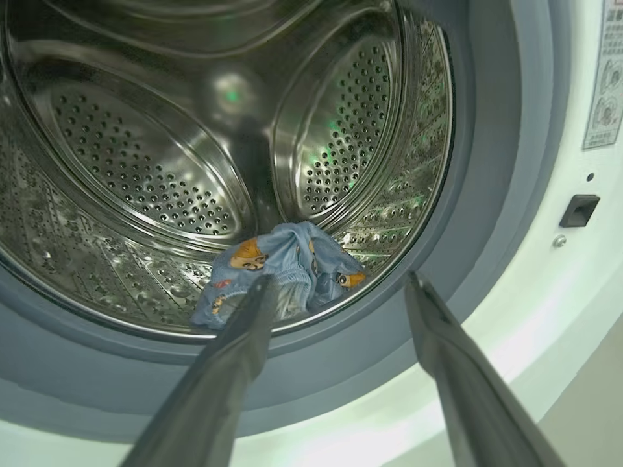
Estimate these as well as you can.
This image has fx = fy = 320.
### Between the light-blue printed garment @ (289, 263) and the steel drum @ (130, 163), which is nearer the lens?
The light-blue printed garment.

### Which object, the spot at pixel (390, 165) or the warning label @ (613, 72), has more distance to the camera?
The spot at pixel (390, 165).

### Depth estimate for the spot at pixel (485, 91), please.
~15.6 cm.

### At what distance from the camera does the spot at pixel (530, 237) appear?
~18.6 cm.

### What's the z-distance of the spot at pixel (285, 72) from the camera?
~42.5 cm.

